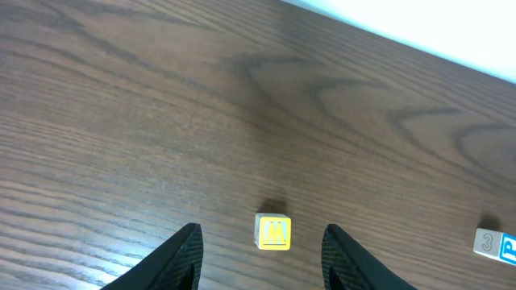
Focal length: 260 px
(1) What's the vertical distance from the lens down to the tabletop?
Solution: ~11.0 inches
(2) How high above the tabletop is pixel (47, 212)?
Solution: ~0.0 inches
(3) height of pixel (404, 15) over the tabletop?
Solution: ~1.1 inches
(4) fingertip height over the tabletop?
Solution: ~7.2 inches
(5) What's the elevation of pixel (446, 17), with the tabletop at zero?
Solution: ~1.7 inches
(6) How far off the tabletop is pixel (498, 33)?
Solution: ~1.7 inches
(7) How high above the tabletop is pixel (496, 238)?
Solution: ~1.0 inches
